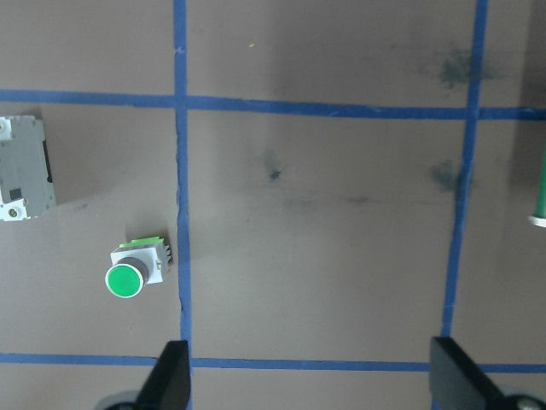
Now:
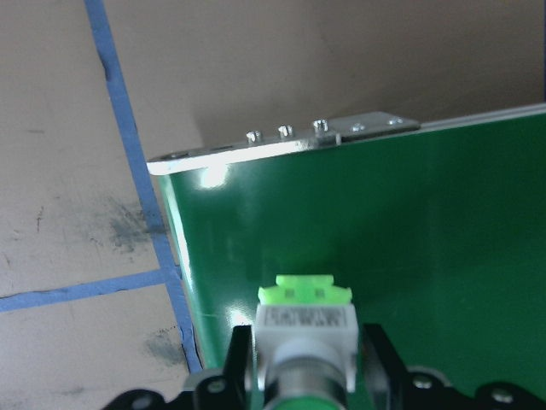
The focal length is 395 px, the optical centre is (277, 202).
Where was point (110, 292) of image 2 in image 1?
[421, 118]
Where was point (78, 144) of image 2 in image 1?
out of view
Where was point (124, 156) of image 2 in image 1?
[473, 13]
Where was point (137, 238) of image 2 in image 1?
[459, 79]
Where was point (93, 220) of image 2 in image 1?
[432, 57]
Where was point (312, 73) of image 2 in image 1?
out of view
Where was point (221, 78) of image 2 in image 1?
out of view
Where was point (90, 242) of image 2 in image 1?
[423, 73]
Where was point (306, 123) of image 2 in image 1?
out of view
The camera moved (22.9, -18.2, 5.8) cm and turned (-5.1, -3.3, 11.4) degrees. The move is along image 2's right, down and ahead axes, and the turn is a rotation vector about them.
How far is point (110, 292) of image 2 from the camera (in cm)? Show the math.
Same point in image 1: (421, 118)
Lens distortion: small
Corrected for the turn = (421, 118) rotated by (5.1, 3.3, -11.4) degrees = (427, 48)
Disparity in x = 427 - 110 = 317 px
Pixels from centre = 427 - 277 = 150 px
Depth = (focal length * move right - pixels from centre * move ahead) / disparity = (395 * 22.9 - 150 * 5.8) / 317 = (9045.5 - 870) / 317 = 8175.5 / 317 = 25.8 cm
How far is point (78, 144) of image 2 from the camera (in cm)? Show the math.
Same point in image 1: out of view, so can't triangulate
Estimated depth ≈ 23.1 cm
